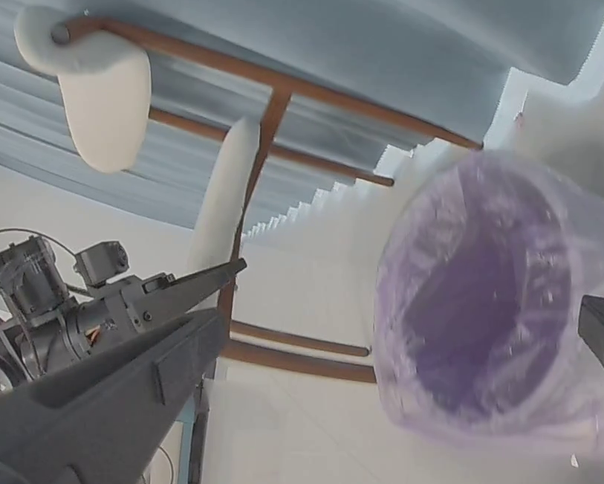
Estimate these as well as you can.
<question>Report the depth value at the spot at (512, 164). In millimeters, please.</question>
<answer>268mm</answer>
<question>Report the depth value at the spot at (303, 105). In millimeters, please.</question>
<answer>716mm</answer>
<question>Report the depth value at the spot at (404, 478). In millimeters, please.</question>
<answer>725mm</answer>
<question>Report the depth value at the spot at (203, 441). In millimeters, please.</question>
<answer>3154mm</answer>
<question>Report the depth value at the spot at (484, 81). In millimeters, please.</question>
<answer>553mm</answer>
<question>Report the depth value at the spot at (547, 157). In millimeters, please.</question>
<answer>490mm</answer>
